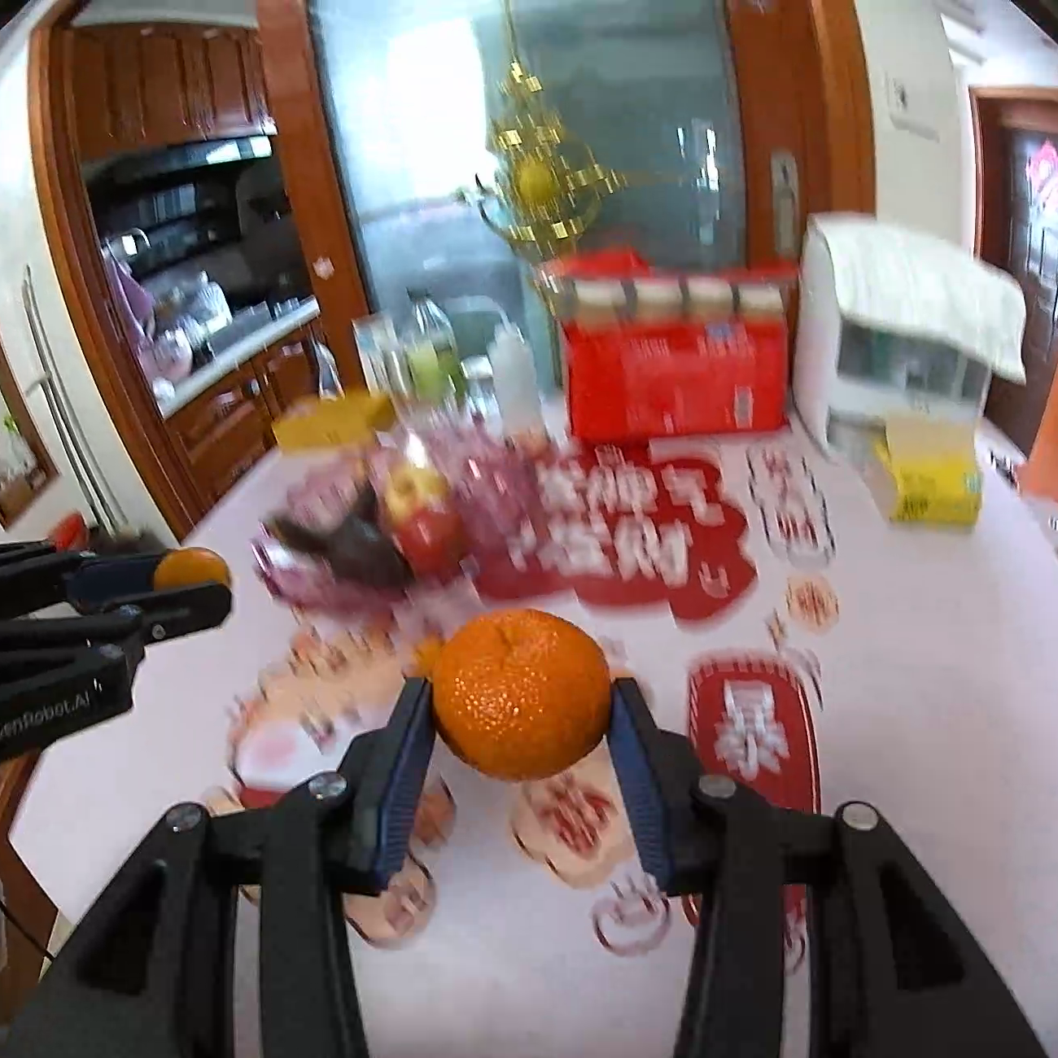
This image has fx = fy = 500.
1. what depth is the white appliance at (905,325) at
0.358 metres
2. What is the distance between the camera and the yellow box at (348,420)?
0.666 metres
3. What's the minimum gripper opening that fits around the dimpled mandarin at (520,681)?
0.040 metres
